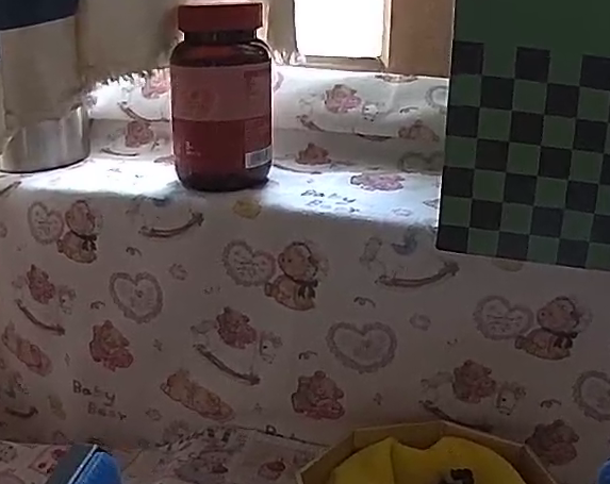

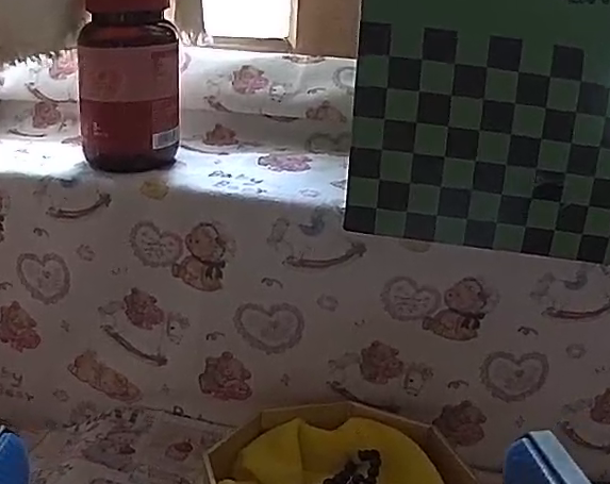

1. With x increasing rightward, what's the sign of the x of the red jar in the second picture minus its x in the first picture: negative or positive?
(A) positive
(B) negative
(B) negative
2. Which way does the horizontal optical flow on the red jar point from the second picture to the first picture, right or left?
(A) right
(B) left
(A) right
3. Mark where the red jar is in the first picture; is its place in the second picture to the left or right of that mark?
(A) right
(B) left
(B) left
